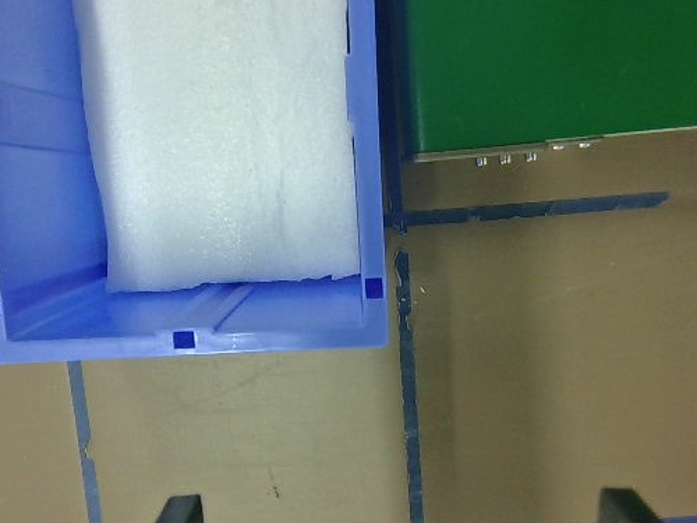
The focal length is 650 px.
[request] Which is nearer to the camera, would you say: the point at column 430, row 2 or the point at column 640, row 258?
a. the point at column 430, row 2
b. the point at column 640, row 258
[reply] a. the point at column 430, row 2
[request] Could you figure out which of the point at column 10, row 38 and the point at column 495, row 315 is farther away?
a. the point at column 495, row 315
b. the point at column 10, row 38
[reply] a. the point at column 495, row 315
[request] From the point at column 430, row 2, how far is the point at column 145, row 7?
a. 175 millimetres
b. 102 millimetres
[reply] a. 175 millimetres
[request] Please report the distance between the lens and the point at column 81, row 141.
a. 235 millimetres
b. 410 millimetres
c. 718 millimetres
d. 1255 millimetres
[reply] b. 410 millimetres
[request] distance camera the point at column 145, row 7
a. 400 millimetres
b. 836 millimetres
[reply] a. 400 millimetres
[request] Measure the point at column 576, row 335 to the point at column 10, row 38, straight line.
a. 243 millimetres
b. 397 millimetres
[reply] b. 397 millimetres
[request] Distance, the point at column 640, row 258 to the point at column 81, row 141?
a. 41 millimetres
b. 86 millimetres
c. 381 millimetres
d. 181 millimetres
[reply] c. 381 millimetres
